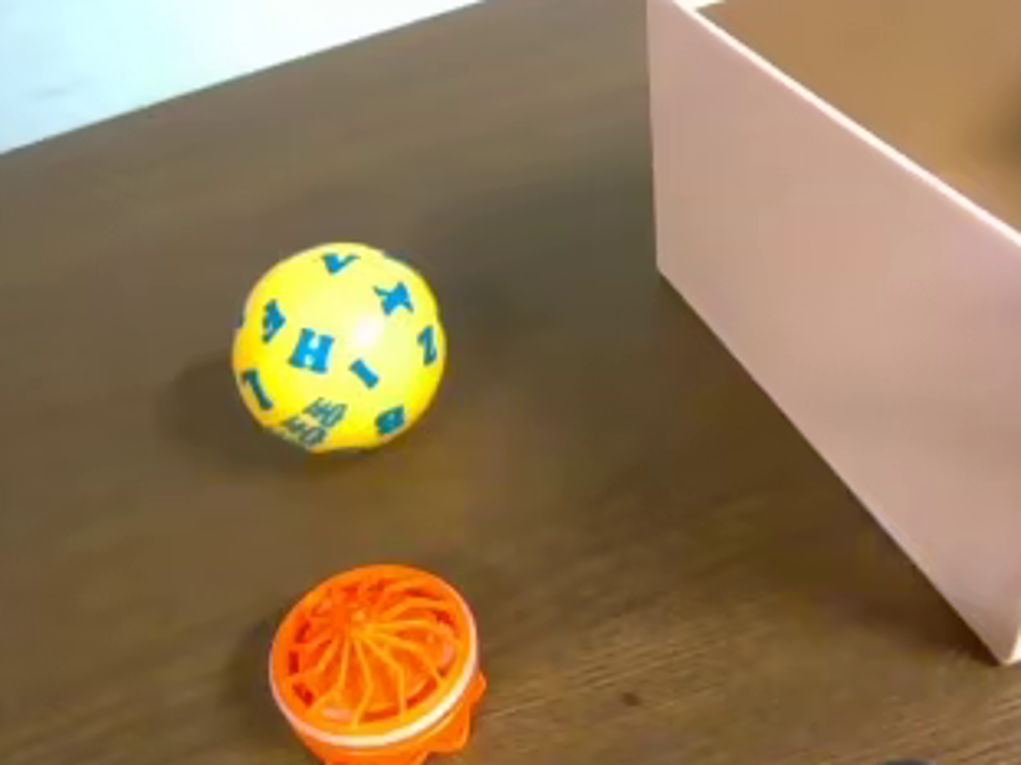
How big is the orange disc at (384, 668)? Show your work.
Actual size ~ 5.1 cm
Opposite edges: (294, 726), (472, 614)
Apparent size = sqrt((472 - 294)**2 + (726 - 614)**2) = 210 px
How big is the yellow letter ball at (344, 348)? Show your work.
Actual size ~ 6.2 cm
Opposite edges: (234, 348), (444, 348)
Apparent size = 444 - 234 = 210 px
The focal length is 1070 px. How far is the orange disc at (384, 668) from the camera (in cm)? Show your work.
Distance from the camera = focal length * actual size / apparent size = 1070 * 5.1 / 210 = 26.0 cm
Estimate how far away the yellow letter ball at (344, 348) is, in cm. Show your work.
Distance from the camera = focal length * actual size / apparent size = 1070 * 6.2 / 210 = 31.6 cm
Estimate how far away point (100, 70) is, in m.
0.58
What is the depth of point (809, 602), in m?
0.27
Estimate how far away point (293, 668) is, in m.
0.27
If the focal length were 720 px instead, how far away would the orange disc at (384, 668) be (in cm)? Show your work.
Distance from the camera = focal length * actual size / apparent size = 720 * 5.1 / 210 = 17.5 cm
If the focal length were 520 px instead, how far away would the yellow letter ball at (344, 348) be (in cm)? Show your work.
Distance from the camera = focal length * actual size / apparent size = 520 * 6.2 / 210 = 15.4 cm
